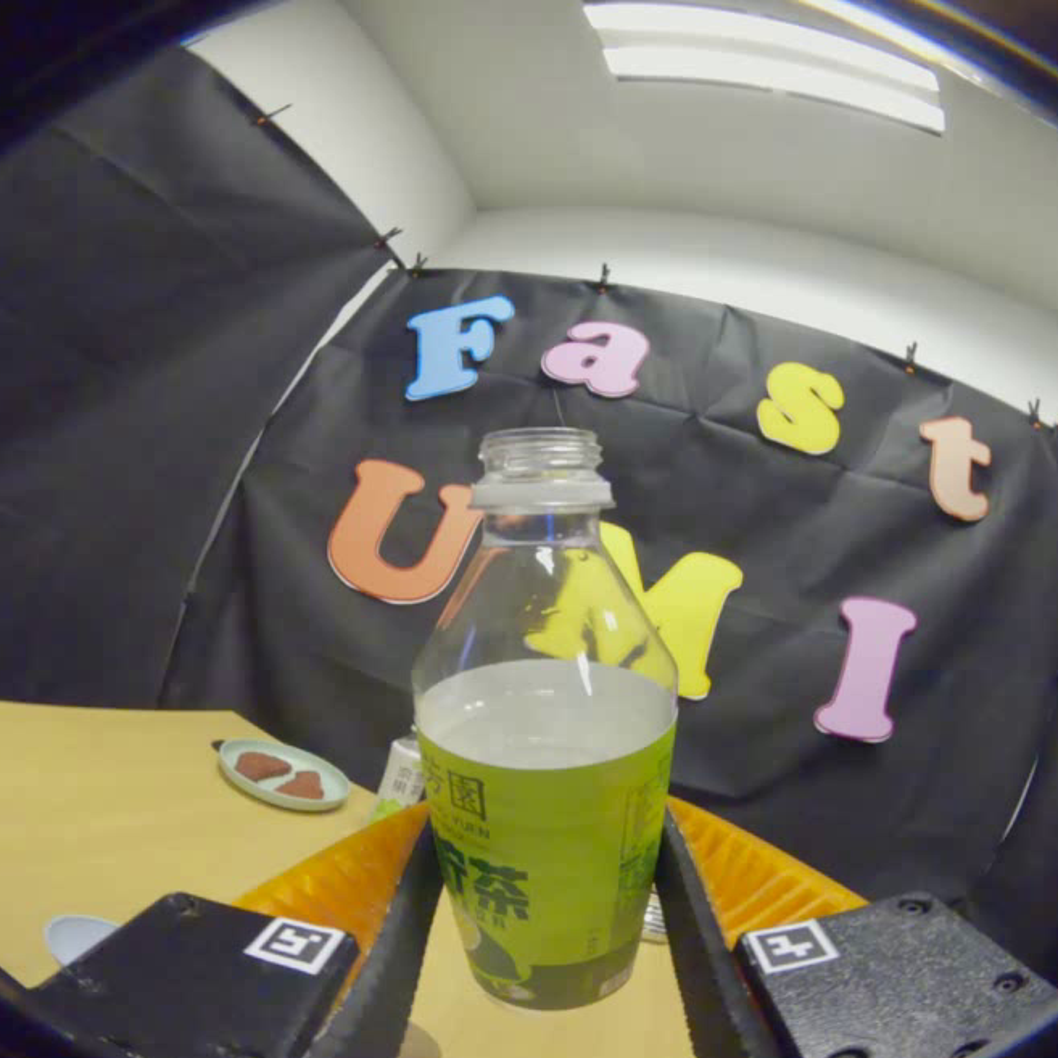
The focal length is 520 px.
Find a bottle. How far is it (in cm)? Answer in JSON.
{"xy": [545, 673], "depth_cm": 10.3}
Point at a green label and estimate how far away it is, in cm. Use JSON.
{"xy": [545, 831], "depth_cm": 9.8}
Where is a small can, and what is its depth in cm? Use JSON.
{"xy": [401, 791], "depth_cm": 57.5}
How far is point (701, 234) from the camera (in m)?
1.25
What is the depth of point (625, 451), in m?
0.94
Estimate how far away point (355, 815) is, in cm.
64.5
